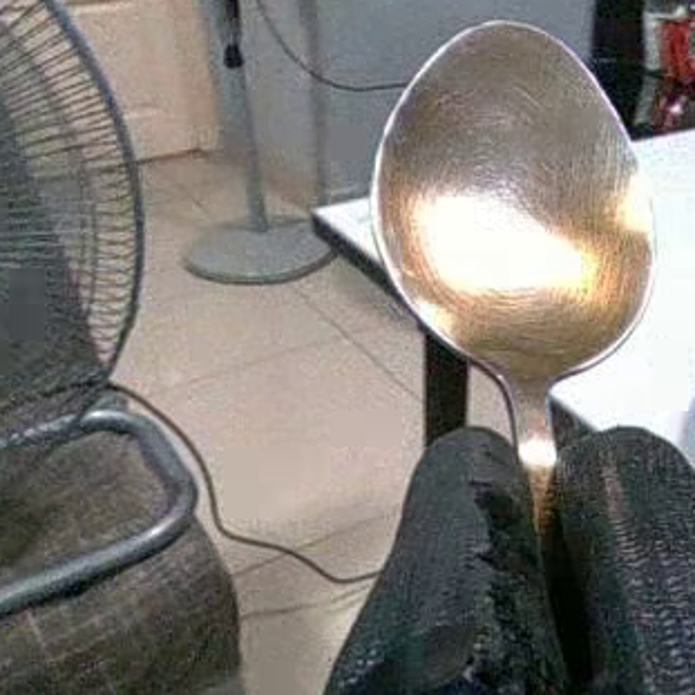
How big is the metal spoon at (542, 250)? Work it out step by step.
Actual span ≈ 4.8 cm
Edges: (418, 72), (611, 349)
Span in the image = √((611 - 418)² + (349 - 72)²) = 338 px
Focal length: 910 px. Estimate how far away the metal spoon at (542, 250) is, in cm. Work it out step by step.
Distance from the camera = focal length × actual span / span in the image = 910 × 4.8 / 338 = 12.9 cm
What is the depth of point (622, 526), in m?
0.075
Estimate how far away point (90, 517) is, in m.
0.699
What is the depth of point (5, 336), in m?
0.581
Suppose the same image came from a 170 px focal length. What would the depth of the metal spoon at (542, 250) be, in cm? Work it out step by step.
Distance from the camera = focal length × actual span / span in the image = 170 × 4.8 / 338 = 2.4 cm
